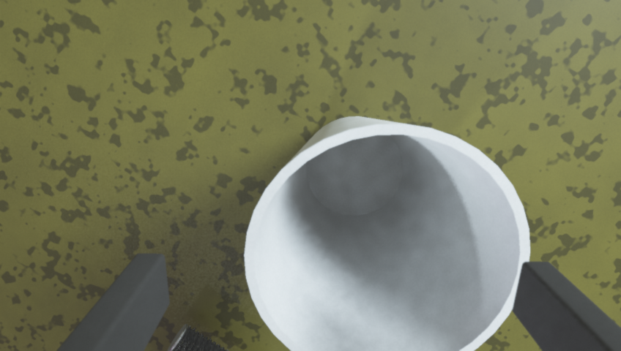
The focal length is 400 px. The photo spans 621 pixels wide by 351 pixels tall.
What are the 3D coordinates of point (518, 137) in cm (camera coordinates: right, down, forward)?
(11.7, -2.1, 22.4)

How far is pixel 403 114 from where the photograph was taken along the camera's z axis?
22.2 centimetres

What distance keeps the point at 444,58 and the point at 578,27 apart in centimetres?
7.0

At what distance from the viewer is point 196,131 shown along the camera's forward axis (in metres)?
0.23

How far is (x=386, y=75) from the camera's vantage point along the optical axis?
0.710 feet

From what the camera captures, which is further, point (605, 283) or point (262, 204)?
point (605, 283)

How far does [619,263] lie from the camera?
24.5 centimetres

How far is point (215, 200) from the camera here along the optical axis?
0.24 meters

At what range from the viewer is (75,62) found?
0.22m

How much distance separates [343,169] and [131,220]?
13.3 cm

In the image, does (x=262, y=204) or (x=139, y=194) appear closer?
(x=262, y=204)

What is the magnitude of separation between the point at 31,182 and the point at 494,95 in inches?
10.71

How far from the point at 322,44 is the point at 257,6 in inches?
1.54

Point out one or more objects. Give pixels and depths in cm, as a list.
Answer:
- cup (386, 242): 20.2 cm

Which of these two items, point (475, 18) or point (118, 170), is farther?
point (118, 170)

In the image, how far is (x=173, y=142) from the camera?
229 mm

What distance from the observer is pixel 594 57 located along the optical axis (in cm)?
21.2

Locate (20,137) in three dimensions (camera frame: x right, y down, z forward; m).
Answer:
(-0.167, -0.022, 0.230)
